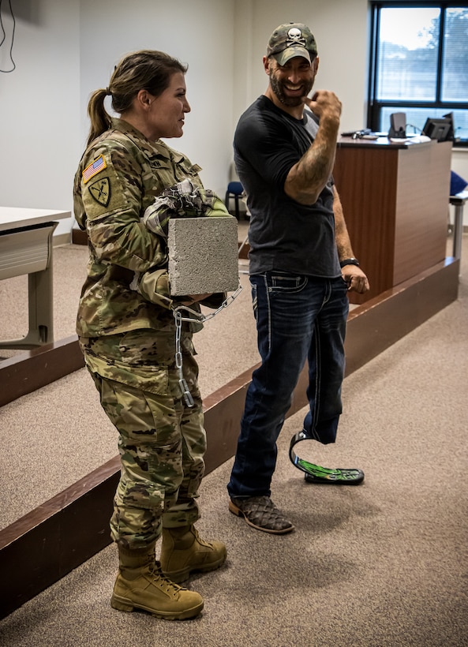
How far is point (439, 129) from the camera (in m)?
5.703
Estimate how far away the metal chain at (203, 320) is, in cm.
179.6
